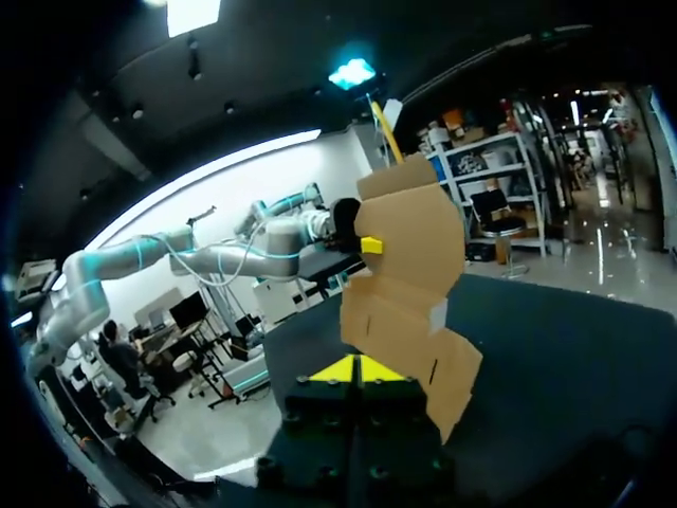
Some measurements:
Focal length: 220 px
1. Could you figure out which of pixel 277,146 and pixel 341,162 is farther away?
pixel 341,162
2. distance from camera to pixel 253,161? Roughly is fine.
286 cm
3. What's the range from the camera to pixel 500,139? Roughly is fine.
167 cm
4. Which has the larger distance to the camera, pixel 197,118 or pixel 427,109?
pixel 427,109
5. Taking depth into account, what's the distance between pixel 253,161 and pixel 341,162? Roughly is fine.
149 cm
